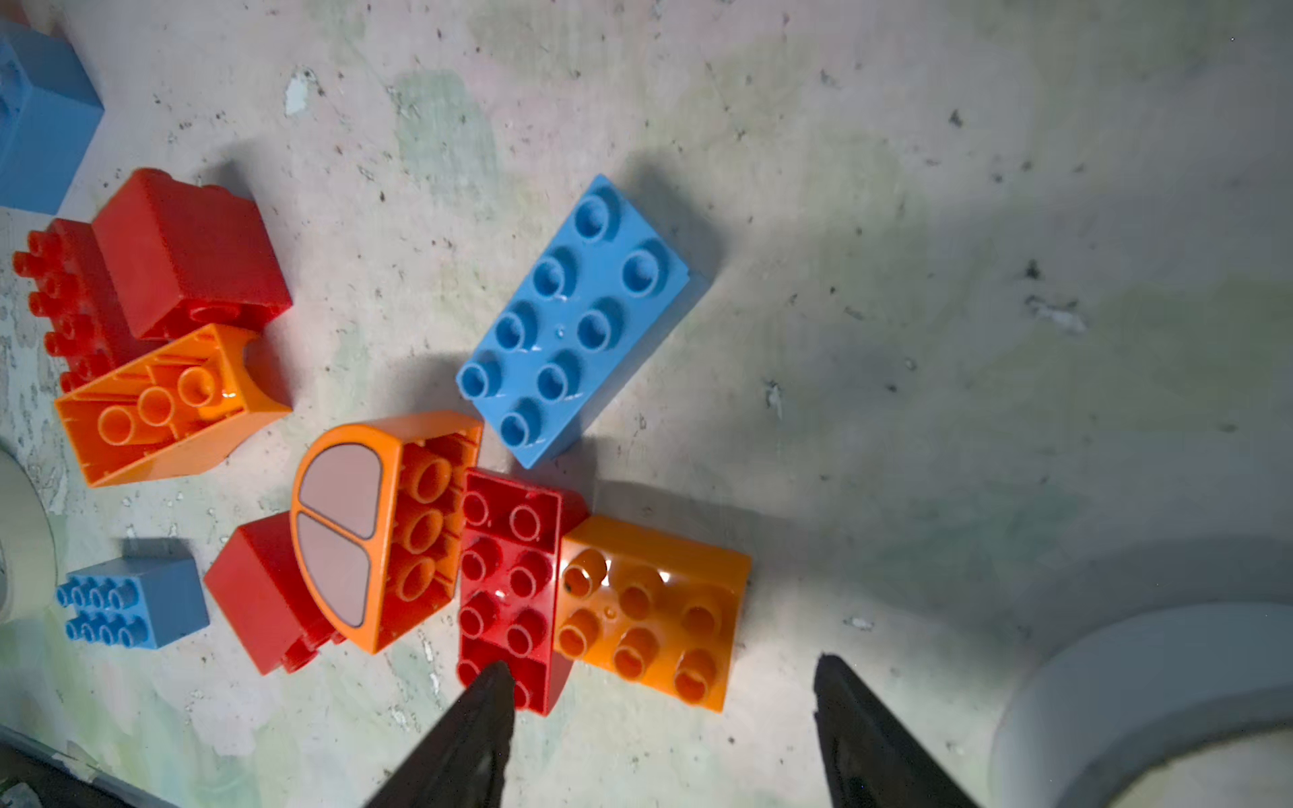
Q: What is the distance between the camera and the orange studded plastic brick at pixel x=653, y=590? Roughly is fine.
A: 11 cm.
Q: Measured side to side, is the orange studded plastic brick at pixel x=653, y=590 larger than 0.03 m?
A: Yep.
